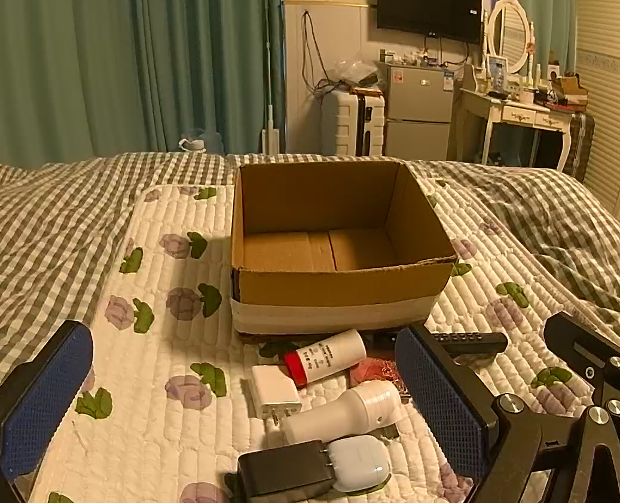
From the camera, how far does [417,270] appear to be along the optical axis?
0.337 m

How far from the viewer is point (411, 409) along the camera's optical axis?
1.093 ft

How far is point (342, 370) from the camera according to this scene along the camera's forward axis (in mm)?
371

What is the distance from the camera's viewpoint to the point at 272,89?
217.7 centimetres

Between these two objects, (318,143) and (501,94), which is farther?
(318,143)

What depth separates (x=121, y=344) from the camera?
309 mm

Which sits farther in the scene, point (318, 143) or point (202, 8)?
point (318, 143)

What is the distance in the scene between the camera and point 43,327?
0.855 ft

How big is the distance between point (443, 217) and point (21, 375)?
0.576 metres

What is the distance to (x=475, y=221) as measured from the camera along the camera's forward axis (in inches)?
21.14

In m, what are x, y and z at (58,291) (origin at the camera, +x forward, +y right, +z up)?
(0.304, -0.247, -0.045)

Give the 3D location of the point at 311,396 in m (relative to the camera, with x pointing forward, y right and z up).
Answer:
(0.339, 0.005, -0.141)

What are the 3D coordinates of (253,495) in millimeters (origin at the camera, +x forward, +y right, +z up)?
(218, -31, -174)

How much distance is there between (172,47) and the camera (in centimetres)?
193.2

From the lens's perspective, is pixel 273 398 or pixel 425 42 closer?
pixel 273 398

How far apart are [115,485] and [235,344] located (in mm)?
203

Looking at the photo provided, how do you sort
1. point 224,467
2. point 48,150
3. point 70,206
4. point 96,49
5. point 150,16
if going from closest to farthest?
point 224,467 → point 70,206 → point 48,150 → point 96,49 → point 150,16

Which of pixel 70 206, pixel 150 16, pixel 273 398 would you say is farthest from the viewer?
pixel 150 16

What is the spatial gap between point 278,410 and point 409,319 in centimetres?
17.0

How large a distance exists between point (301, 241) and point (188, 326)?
201mm

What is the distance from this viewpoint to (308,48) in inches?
79.27

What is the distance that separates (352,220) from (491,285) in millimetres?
217

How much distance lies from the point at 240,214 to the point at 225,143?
80.18 inches
